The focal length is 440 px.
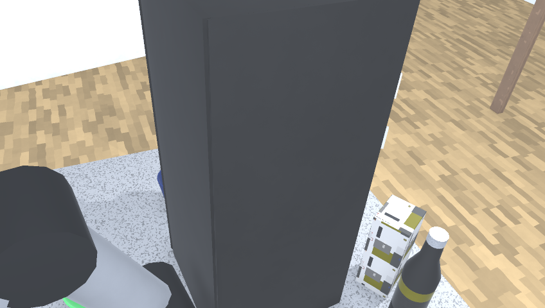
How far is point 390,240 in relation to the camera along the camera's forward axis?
30.23 inches

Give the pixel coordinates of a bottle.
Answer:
[421, 273]

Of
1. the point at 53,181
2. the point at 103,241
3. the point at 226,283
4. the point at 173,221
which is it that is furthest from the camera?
the point at 173,221

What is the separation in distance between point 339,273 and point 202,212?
0.32m

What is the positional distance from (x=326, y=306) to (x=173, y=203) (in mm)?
344

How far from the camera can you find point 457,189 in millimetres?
2488

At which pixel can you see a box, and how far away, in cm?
[389,244], 77.4 cm

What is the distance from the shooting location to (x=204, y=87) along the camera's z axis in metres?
0.42

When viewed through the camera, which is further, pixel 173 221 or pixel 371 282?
pixel 371 282

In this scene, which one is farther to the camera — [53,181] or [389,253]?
[389,253]

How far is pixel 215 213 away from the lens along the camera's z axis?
526 mm

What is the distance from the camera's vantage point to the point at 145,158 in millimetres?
1140

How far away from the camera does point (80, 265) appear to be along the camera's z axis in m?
0.46

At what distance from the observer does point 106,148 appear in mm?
2596

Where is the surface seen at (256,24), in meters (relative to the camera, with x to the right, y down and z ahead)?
(-0.015, -0.118, 0.402)

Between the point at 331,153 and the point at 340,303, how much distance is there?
15.78 inches

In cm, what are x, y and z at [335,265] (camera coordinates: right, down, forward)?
(10.6, 18.9, 74.3)

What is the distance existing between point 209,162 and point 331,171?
181 mm

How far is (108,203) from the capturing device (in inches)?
39.67
